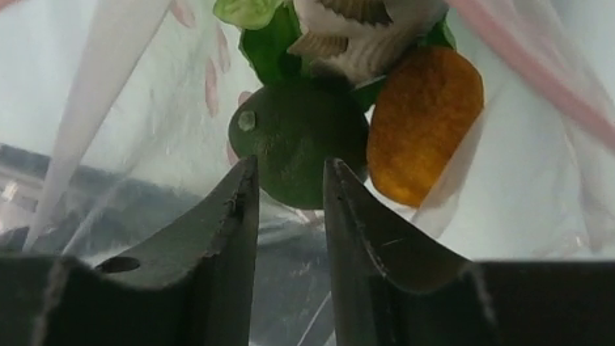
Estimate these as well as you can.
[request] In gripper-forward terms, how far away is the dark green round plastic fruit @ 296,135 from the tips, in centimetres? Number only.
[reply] 3.4
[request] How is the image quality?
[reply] Soft, slightly blurry and dim
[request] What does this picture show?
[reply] A dark two-fingered gripper is positioned over a clear plastic bag or liner holding a dark green round item, an orange-brown oval item and some other produce-like items.
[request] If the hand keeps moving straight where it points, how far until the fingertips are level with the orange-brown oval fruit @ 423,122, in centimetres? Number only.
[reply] 4.4
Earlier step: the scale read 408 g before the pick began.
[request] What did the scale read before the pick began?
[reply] The scale read 408 g.
